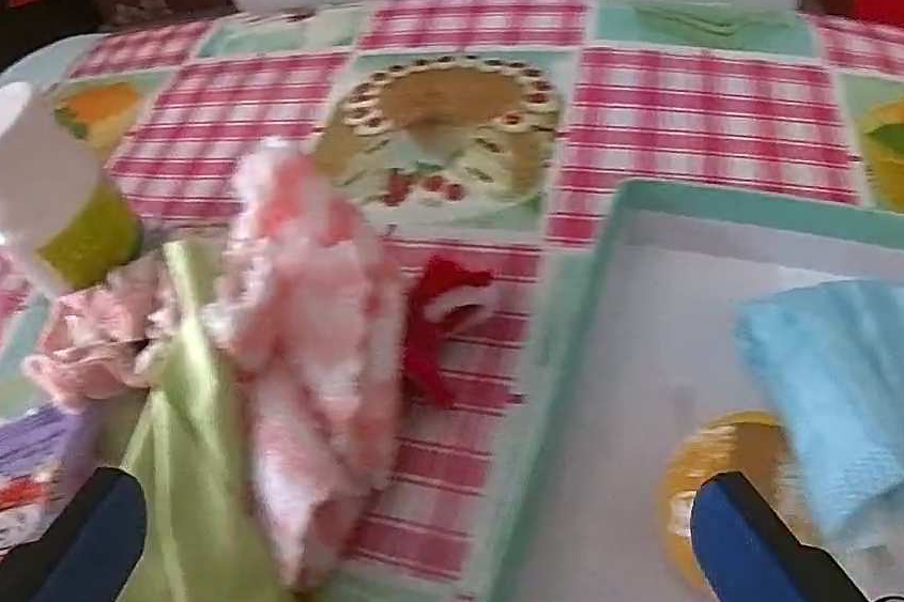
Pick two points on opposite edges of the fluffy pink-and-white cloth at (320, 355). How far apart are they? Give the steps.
True span: about 4.8 cm
Edges: (237, 377), (403, 334)
Apparent span = sqrt((403 - 237)^2 + (377 - 334)^2) = 171 px
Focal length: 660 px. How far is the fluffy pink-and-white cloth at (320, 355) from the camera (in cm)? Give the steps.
Depth = focal length * true span / apparent span = 660 * 4.8 / 171 = 18.5 cm
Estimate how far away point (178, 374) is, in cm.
18.3
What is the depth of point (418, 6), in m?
0.35
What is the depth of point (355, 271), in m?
0.18
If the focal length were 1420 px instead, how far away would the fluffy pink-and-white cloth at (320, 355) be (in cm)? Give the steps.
Depth = focal length * true span / apparent span = 1420 * 4.8 / 171 = 39.9 cm
